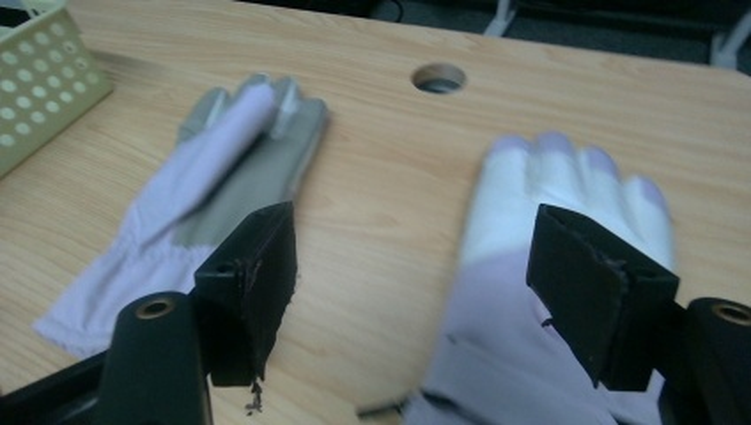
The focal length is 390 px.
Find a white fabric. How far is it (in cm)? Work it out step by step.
Pixel: (144, 266)
Opposite edges: (74, 354), (274, 103)
Span in pixels = √((274 − 74)² + (354 − 103)²) = 321 px
True span ≈ 18.3 cm
Distance = focal length × true span ÷ span in pixels = 390 × 18.3 ÷ 321 = 22.2 cm
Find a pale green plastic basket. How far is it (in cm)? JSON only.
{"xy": [55, 84], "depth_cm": 33.2}
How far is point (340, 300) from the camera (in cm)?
22.7
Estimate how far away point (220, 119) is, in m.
0.26
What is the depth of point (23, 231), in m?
0.28
